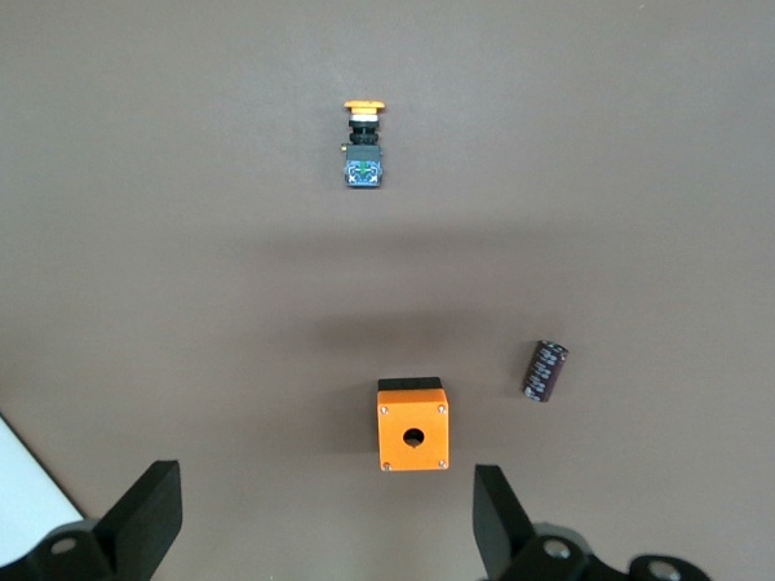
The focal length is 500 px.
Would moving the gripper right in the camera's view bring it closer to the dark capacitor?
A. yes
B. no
A
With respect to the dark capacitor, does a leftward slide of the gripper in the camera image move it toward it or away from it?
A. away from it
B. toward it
A
